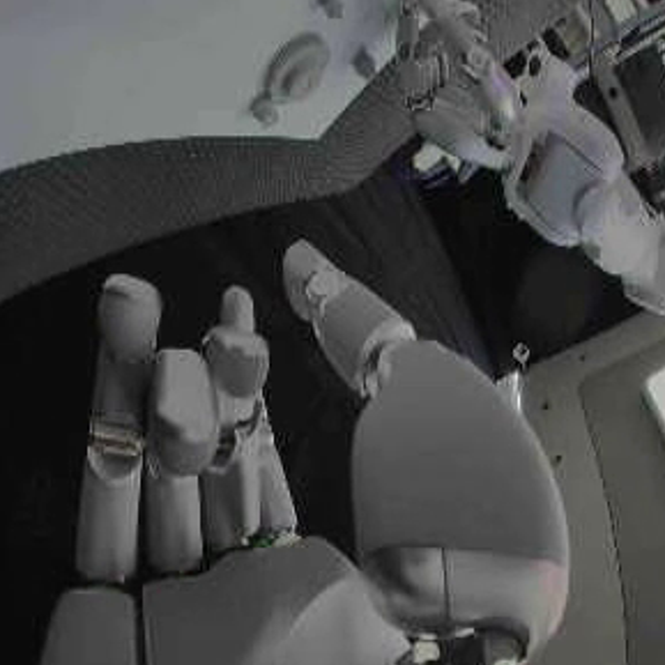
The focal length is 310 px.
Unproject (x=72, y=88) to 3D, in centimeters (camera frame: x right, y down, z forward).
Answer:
(-13.4, -10.9, 10.8)

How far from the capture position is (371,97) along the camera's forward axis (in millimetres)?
394

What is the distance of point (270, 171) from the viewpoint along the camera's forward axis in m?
0.406

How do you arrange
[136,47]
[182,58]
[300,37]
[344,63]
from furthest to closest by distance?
1. [344,63]
2. [300,37]
3. [182,58]
4. [136,47]

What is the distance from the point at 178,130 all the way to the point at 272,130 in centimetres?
12.8

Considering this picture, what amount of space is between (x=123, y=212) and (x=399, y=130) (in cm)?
56.3

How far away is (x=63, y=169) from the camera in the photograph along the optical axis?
14.5 cm

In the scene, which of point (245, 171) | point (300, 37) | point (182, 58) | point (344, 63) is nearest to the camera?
point (182, 58)

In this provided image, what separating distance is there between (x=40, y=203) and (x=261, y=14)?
0.602 ft

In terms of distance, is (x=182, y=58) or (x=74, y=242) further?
(x=74, y=242)

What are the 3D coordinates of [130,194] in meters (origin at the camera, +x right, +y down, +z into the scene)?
(-0.175, -0.102, 0.226)

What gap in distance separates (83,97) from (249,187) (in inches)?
11.37

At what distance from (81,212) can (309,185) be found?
1.430 ft

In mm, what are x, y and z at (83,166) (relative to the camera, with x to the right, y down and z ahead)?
(-169, -97, 160)

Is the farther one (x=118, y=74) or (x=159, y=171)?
(x=159, y=171)

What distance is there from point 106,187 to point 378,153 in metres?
0.599

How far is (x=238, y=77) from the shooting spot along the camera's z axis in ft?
0.670

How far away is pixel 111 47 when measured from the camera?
0.359 feet

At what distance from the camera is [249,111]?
10.02 inches

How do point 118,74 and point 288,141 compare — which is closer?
point 118,74

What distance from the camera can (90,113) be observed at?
0.132 metres

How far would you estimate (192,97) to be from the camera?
18.9 cm

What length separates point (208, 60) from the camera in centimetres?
16.9
